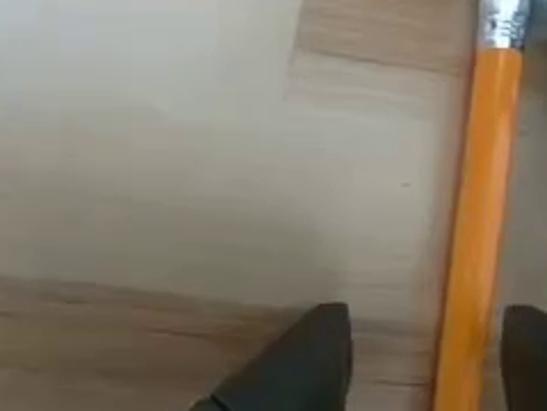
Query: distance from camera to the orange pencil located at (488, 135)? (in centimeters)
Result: approximately 10.9 centimeters
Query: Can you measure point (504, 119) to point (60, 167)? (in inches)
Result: approximately 2.5 inches
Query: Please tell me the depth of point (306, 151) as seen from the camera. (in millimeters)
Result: approximately 104 millimeters
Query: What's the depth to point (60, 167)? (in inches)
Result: approximately 3.6 inches
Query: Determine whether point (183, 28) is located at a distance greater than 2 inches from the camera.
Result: yep
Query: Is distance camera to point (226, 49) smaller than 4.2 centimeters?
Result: nope
